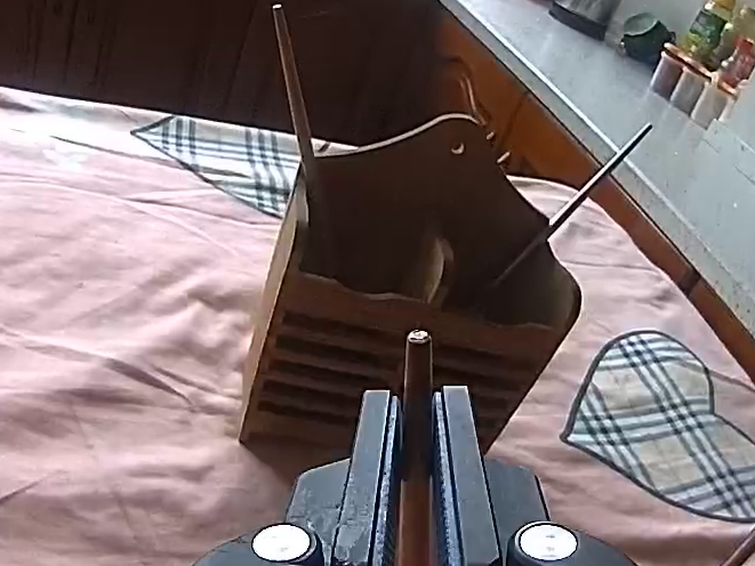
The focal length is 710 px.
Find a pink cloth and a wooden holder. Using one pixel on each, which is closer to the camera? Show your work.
Pink cloth: at (70, 425), depth ≈ 31.9 cm
Wooden holder: at (425, 218), depth ≈ 36.7 cm
Compare the depths: 31.9 < 36.7
Closer to the camera: pink cloth
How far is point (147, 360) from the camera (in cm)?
37.7
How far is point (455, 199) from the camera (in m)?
0.37
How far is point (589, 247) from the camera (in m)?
0.70
